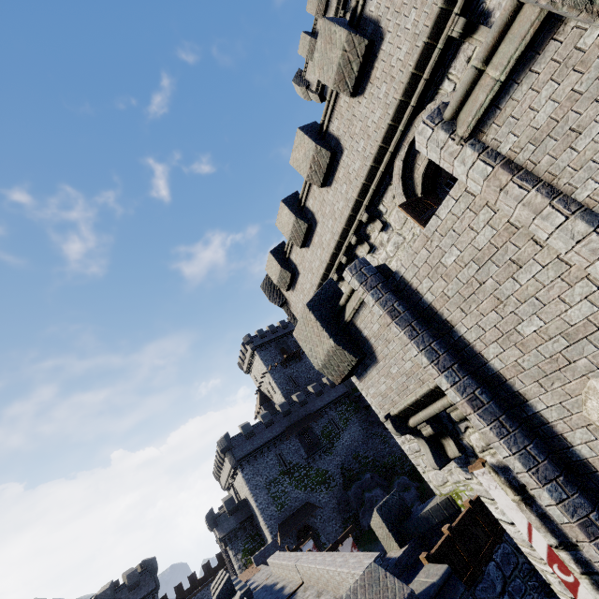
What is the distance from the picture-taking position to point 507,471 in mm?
5328

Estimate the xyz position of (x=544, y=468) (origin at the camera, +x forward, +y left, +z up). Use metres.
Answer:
(4.35, -3.55, -2.45)

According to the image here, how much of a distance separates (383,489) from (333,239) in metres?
38.7

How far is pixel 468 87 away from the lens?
366 centimetres

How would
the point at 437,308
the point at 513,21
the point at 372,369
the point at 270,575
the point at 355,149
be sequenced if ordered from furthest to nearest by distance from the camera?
1. the point at 270,575
2. the point at 355,149
3. the point at 372,369
4. the point at 437,308
5. the point at 513,21

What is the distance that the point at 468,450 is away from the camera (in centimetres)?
588

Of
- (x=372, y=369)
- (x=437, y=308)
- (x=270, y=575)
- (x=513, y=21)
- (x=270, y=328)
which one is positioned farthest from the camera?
(x=270, y=328)

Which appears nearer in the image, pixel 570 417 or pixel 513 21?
pixel 513 21

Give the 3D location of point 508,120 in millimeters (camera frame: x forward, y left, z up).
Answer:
(3447, -2408, 2063)

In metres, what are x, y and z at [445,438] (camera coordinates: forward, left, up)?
(6.10, -2.96, -2.83)

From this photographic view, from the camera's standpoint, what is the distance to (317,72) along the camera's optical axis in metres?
9.24

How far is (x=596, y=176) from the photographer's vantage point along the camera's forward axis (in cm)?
301

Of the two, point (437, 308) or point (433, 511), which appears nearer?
point (437, 308)

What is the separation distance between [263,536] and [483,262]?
149 feet

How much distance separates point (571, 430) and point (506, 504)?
200 centimetres

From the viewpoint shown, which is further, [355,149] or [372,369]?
[355,149]

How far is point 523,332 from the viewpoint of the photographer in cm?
439

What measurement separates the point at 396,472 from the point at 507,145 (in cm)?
4688

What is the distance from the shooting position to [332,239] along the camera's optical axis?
11.8 metres

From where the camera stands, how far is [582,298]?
12.2ft

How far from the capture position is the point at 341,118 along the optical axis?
970 centimetres

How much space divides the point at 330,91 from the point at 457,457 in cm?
1080

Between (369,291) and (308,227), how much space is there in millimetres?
7188
